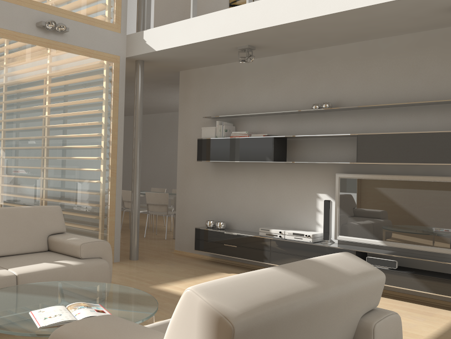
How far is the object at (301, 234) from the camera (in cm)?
567.0
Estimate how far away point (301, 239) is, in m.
5.649
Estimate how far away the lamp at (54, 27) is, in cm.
565.6
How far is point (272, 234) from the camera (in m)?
5.894
